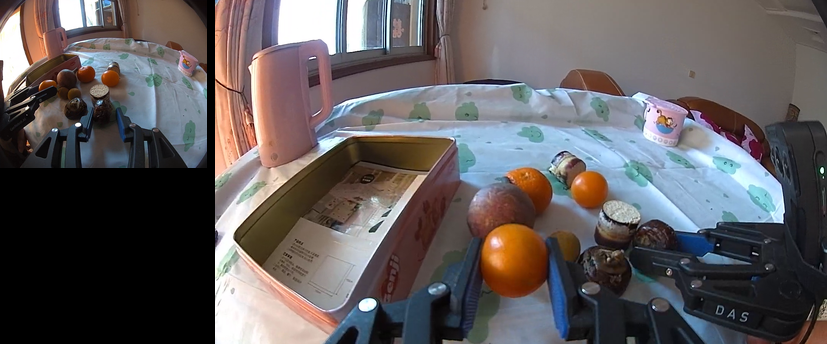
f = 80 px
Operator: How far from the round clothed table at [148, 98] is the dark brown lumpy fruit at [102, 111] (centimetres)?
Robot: 10
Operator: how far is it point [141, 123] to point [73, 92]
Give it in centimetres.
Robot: 13
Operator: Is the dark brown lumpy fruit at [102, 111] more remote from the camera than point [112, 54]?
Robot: No.
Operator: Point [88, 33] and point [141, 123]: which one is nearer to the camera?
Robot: point [141, 123]
